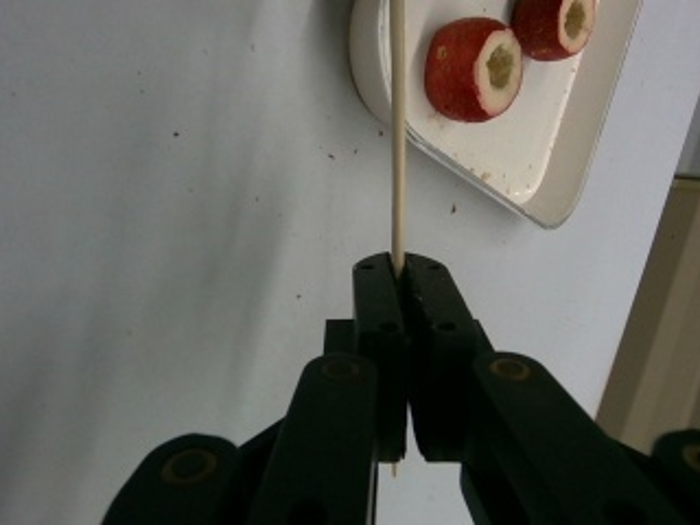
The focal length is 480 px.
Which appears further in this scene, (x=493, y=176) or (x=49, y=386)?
(x=493, y=176)

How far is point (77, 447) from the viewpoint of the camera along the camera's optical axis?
10.3 centimetres

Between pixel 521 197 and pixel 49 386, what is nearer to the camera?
pixel 49 386

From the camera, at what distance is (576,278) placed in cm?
28.9

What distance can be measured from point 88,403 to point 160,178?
51mm

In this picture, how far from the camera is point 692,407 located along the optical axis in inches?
44.77

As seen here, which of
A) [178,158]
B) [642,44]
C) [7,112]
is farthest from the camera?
[642,44]

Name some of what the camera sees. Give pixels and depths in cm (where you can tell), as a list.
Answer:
- tray [550, 165]: 22.1 cm
- wooden skewer [397, 132]

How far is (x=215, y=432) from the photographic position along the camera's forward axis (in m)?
0.13

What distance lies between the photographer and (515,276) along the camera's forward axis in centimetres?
23.1

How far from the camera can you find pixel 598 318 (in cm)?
33.8

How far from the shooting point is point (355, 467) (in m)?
0.05

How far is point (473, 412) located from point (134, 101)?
0.283ft

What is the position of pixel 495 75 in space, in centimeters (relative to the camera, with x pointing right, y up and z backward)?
(4.7, 6.0, -15.1)

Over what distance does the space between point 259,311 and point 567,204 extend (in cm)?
15.4

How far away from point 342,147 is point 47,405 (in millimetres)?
95

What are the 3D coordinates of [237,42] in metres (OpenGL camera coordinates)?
(-0.026, 0.050, -0.108)

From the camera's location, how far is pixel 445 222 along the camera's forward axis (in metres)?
0.18
